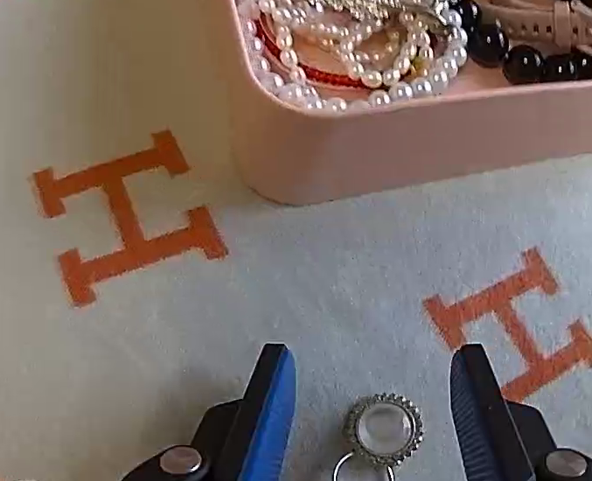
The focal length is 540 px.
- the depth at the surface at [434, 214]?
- From the look of it, the surface at [434, 214] is 0.16m from the camera.
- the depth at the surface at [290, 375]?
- From the look of it, the surface at [290, 375] is 0.12m from the camera.
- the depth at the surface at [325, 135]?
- From the look of it, the surface at [325, 135] is 0.12m from the camera.
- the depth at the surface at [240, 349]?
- From the look of it, the surface at [240, 349] is 0.14m from the camera.
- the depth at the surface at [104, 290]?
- From the look of it, the surface at [104, 290] is 0.14m from the camera.
